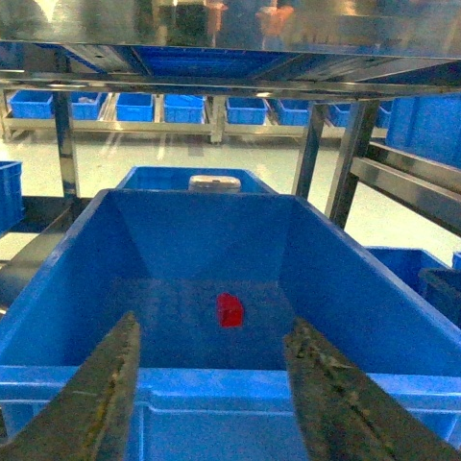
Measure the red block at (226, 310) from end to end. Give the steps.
Actual span: about 4.3 cm
Edge pixels: (216, 310), (243, 310)
Span in the image = 243 - 216 = 27 px
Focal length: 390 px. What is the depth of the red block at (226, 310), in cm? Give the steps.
Distance = focal length * actual span / span in the image = 390 * 4.3 / 27 = 62.1 cm
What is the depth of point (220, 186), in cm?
97.3
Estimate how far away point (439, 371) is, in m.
0.300
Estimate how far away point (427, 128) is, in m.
0.945
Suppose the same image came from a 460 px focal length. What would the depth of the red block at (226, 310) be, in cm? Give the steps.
Distance = focal length * actual span / span in the image = 460 * 4.3 / 27 = 73.3 cm
